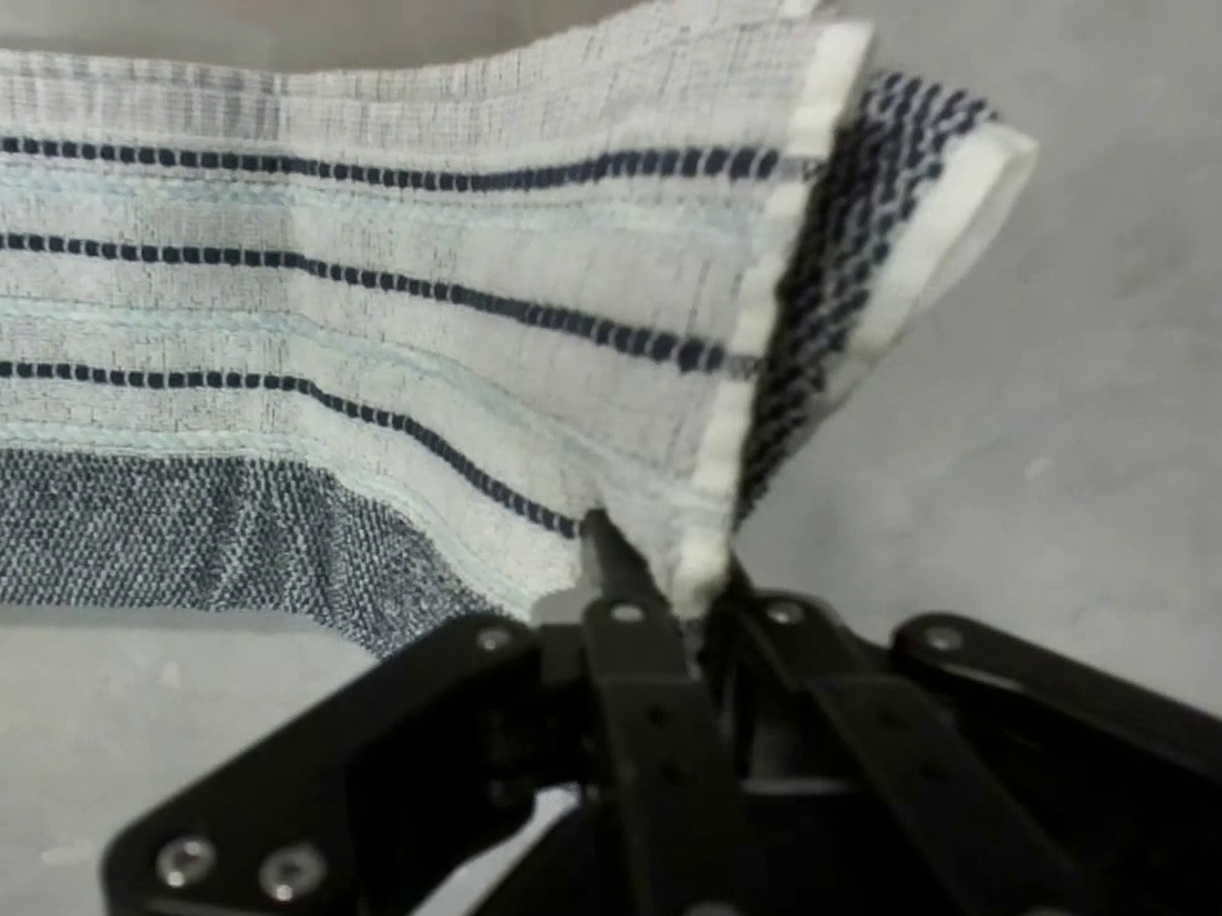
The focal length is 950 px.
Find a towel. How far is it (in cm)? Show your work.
Location: (150, 333)
Opposite edges: (339, 73), (357, 641)
Size in pixels = sqrt((357 - 339)**2 + (641 - 73)**2) = 568 px
Physical size ~ 17.8 cm
Distance from the camera = focal length * physical size / size in pixels = 950 * 17.8 / 568 = 29.8 cm
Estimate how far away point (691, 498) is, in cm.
14.7
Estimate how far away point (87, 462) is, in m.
0.305
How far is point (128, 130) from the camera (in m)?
0.278
